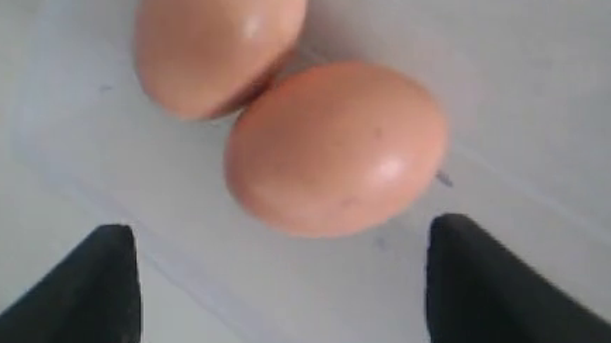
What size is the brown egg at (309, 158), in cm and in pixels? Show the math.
Physical size ≈ 5.6 cm
Endpoints: (231, 189), (440, 109)
Apparent size = √((440 − 231)² + (189 − 109)²) = 224 px
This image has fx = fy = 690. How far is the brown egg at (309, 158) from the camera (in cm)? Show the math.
Distance from the camera = focal length × physical size / apparent size = 690 × 5.6 / 224 = 17.2 cm
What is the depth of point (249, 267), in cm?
24.2
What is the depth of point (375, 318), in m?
0.11
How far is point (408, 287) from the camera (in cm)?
9.1
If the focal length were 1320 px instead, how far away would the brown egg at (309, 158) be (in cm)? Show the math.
Distance from the camera = focal length × physical size / apparent size = 1320 × 5.6 / 224 = 33.0 cm
